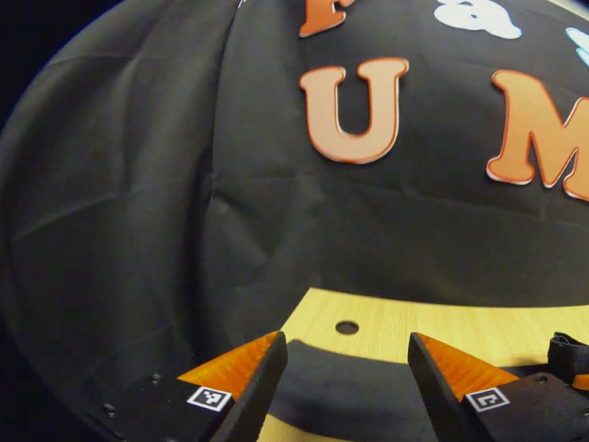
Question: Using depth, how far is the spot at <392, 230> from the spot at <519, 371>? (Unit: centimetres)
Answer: Around 47.6 cm

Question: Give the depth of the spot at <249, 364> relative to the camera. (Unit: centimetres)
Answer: Around 9.5 cm

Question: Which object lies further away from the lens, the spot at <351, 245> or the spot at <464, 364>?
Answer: The spot at <351, 245>

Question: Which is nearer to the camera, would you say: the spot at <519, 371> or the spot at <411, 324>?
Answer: The spot at <519, 371>

